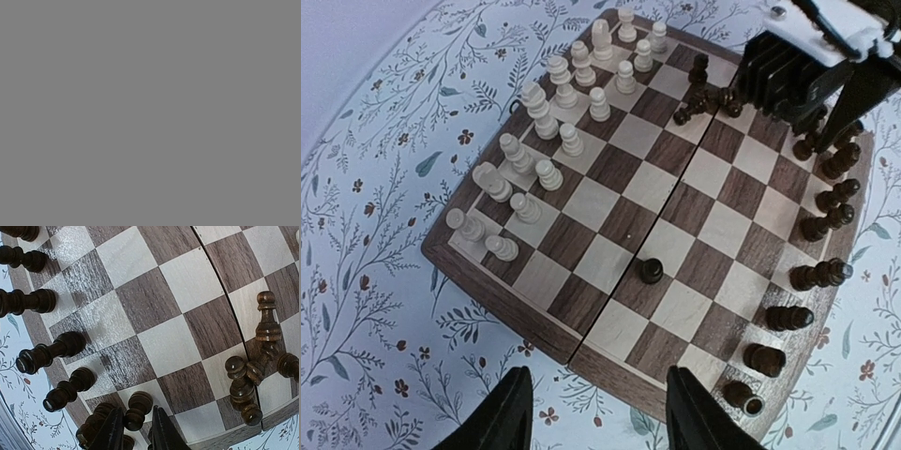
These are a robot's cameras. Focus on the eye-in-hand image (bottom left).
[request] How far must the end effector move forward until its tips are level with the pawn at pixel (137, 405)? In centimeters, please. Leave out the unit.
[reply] 0.6
